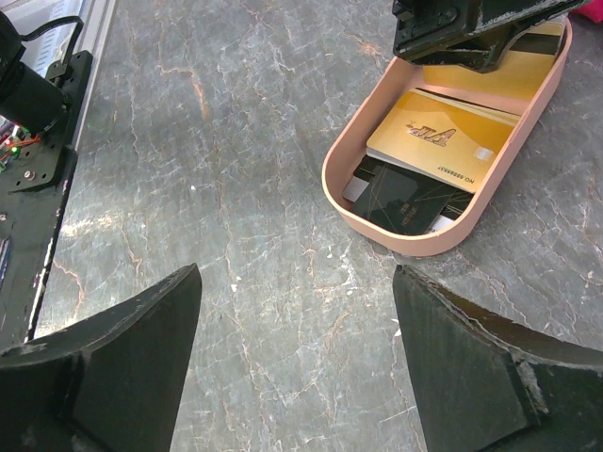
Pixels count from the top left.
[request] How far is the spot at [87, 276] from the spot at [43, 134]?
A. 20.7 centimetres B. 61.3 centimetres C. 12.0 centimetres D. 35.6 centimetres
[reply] A
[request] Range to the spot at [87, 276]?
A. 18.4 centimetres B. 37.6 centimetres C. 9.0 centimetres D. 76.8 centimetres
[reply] B
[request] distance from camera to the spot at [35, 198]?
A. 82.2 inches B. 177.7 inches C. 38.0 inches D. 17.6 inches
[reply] D
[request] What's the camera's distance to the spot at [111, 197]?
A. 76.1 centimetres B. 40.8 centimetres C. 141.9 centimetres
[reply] B
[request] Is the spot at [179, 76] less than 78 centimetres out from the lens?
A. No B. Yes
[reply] B
